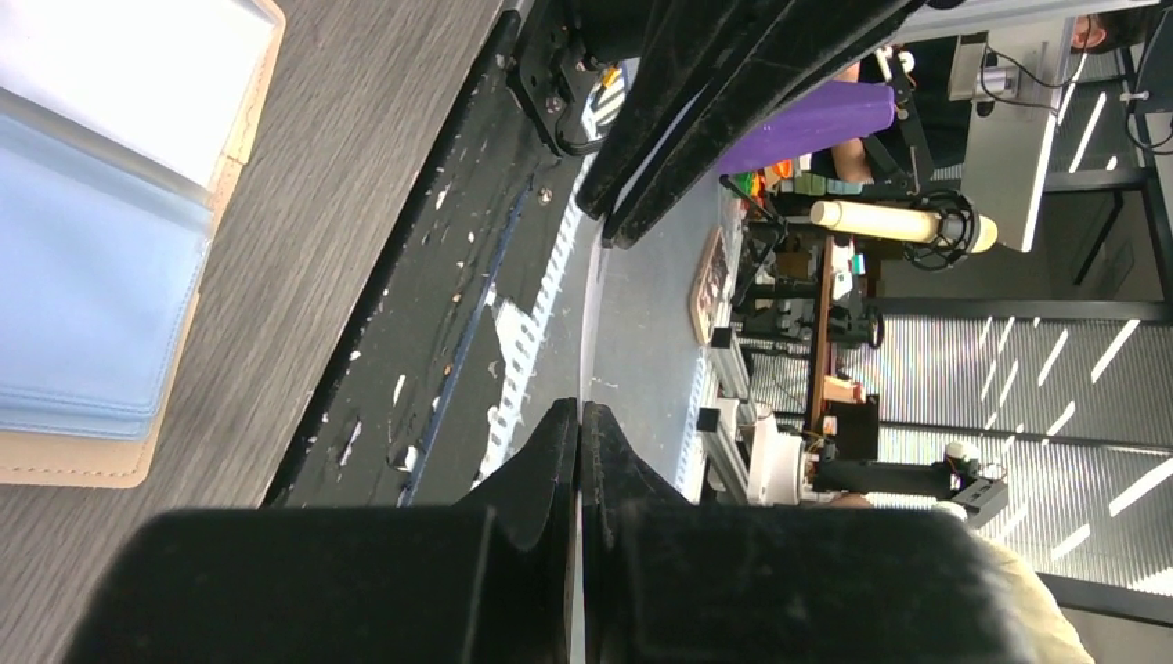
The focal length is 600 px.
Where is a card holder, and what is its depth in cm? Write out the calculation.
Position in the image: (104, 235)
Endpoints: (105, 162), (105, 437)
Size in the image = 437 - 162 = 275 px
Physical size ≈ 7.1 cm
Distance = focal length · physical size / size in the image = 600 · 7.1 / 275 = 15.5 cm
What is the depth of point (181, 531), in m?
0.033
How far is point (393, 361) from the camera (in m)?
0.261
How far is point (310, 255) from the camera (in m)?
0.220
